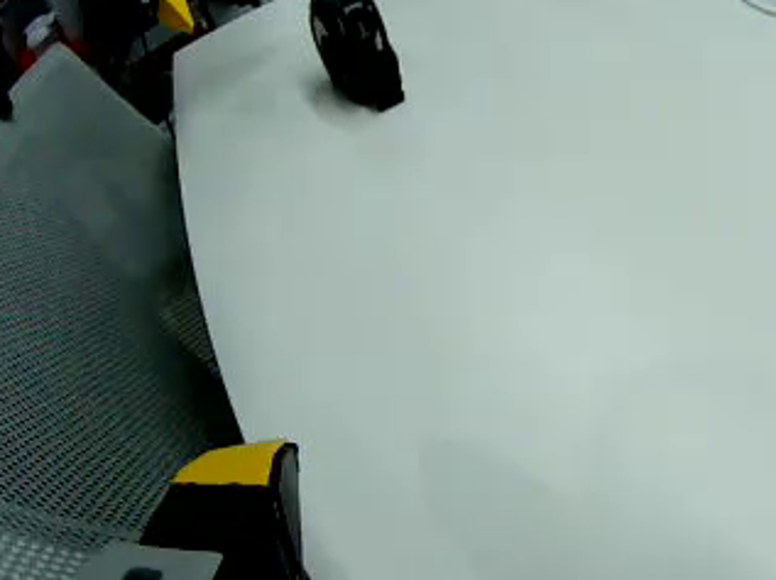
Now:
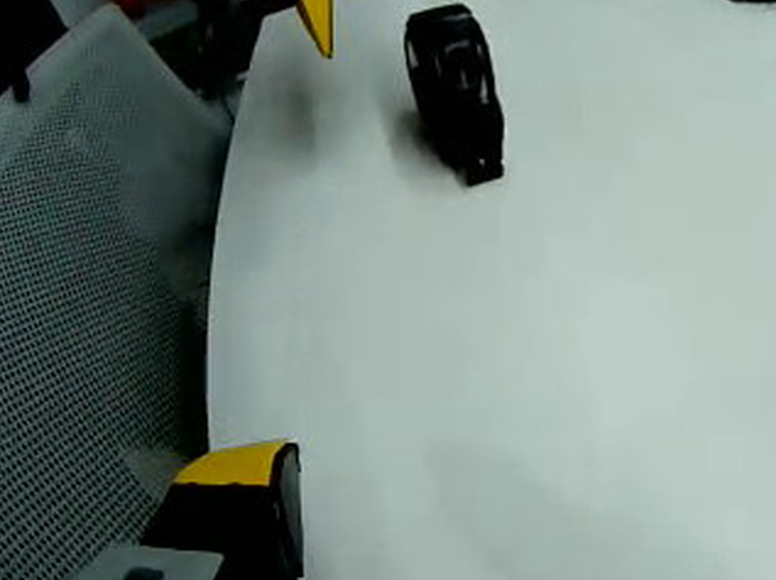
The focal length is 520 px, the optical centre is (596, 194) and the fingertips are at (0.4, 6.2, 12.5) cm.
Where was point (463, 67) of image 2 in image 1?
[361, 20]
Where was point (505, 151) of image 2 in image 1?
[403, 82]
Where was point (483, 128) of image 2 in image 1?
[383, 68]
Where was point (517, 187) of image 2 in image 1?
[417, 106]
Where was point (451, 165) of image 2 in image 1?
[362, 102]
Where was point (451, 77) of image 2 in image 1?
[352, 30]
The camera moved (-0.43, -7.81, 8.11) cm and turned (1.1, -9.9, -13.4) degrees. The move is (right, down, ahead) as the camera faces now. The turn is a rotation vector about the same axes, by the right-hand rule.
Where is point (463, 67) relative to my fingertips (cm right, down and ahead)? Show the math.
In image 1: (361, 20)
Lens distortion: too large to triangulate
Depth ≈ 29.7 cm
Right of the camera ≈ -7.9 cm
Down from the camera ≈ -7.6 cm
From the fingertips = (right, down, depth) - fingertips = (-7.9, -7.6, 29.7) - (0.4, 6.2, 12.5) = (-8.3, -13.8, 17.2) cm
If I closed now, would that point be between the fingertips? no
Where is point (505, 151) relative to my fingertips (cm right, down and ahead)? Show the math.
In image 1: (403, 82)
Lens distortion: too large to triangulate
Depth ≈ 32.9 cm
Right of the camera = (x - centre x) · depth / focal length = (505 - 596) · 32.9 / 520 = -5.8 cm
Down from the camera = (y - centre y) · depth / focal length = (151 - 194) · 32.9 / 520 = -2.7 cm
From the fingertips = (right, down, depth) - fingertips = (-5.8, -2.7, 32.9) - (0.4, 6.2, 12.5) = (-6.2, -8.9, 20.4) cm
If I closed now, would that point be between the fingertips? no
